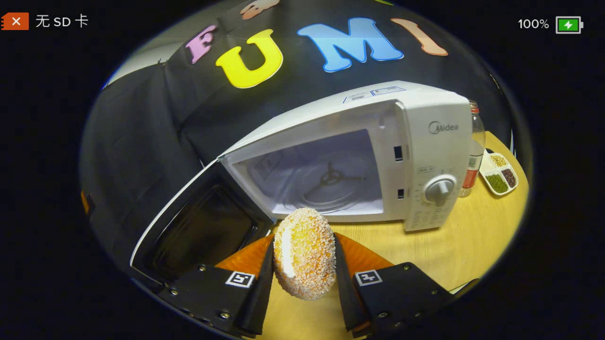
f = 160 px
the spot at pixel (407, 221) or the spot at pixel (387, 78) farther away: the spot at pixel (387, 78)
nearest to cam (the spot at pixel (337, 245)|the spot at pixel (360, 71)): the spot at pixel (337, 245)
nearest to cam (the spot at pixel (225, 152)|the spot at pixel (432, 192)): the spot at pixel (432, 192)
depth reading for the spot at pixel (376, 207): 233 mm
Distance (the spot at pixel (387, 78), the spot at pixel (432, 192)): 510 mm
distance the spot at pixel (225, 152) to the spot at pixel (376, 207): 305 mm
